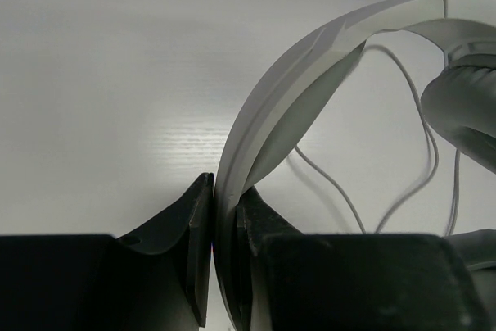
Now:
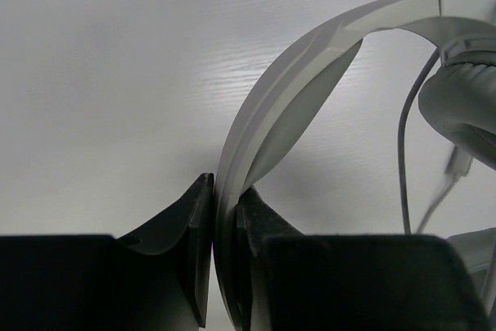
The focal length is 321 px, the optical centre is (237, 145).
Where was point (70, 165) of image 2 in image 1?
[53, 204]
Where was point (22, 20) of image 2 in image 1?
[27, 46]
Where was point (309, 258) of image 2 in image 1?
on the gripper
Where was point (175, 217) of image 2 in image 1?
on the gripper
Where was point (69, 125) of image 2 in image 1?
[59, 159]
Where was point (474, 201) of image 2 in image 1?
hidden
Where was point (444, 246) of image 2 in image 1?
on the gripper
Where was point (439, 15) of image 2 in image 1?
moved
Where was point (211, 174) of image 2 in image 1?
on the gripper
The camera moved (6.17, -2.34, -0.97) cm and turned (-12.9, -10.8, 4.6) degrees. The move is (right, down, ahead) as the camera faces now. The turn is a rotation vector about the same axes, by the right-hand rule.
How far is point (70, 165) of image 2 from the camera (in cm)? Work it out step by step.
Match in image 1: (53, 204)
Lens distortion: small
Corrected for the turn = (53, 204) rotated by (12.9, 10.8, -4.6) degrees = (131, 140)
Parallax in x = 131 - 70 = 61 px
Pixels from centre = 131 - 237 = -106 px
Depth = (focal length * move right - pixels from centre * move ahead) / parallax = (321 * 6.17 - (-106) * (-0.97)) / 61 = (1980.57 - 102.82) / 61 = 1877.75 / 61 = 30.8 cm
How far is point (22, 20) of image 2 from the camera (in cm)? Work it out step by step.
Match in image 1: (27, 46)
Lens distortion: small
Corrected for the turn = (27, 46) rotated by (12.9, 10.8, -4.6) degrees = (81, -10)
Parallax in x = 81 - 22 = 59 px
Pixels from centre = 81 - 237 = -156 px
Depth = (focal length * move right - pixels from centre * move ahead) / parallax = (321 * 6.17 - (-156) * (-0.97)) / 59 = (1980.57 - 151.32) / 59 = 1829.25 / 59 = 31.0 cm
